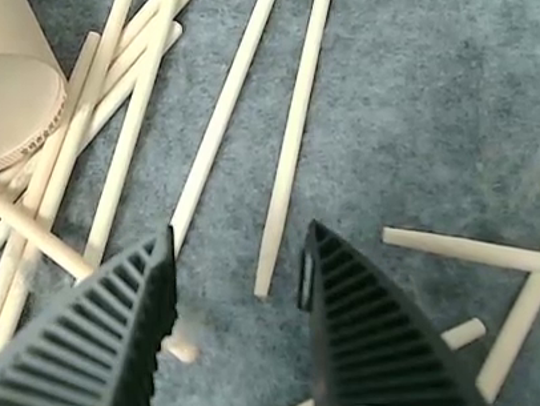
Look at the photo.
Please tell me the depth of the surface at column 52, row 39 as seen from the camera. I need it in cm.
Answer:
Somewhere near 21.2 centimeters.
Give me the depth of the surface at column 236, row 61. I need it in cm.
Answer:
Around 20.0 centimeters.
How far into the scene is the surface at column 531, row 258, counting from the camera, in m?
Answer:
Close to 0.169 meters.
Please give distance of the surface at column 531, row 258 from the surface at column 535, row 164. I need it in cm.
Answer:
Around 3.2 centimeters, point to point.
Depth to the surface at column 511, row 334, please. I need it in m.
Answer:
0.166 meters from the camera.
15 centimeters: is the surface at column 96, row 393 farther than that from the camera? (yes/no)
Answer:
no
